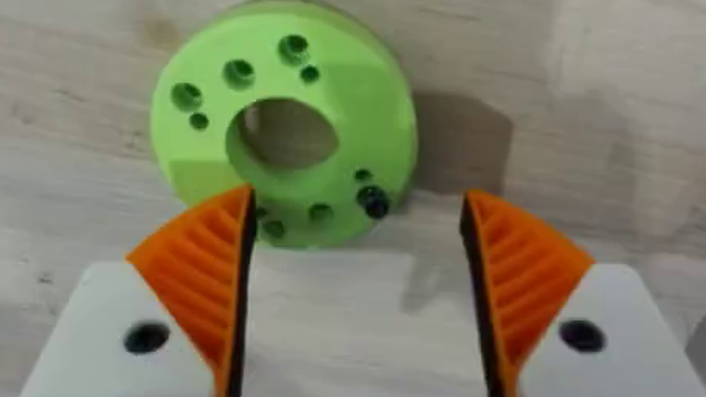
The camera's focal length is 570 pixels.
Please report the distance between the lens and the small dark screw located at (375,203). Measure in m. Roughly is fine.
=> roughly 0.20 m
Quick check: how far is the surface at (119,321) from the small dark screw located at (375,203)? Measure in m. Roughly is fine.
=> roughly 0.09 m
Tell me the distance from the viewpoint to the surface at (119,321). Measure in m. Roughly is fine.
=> roughly 0.13 m
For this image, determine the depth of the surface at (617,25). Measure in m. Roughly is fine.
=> roughly 0.18 m
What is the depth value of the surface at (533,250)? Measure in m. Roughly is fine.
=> roughly 0.13 m
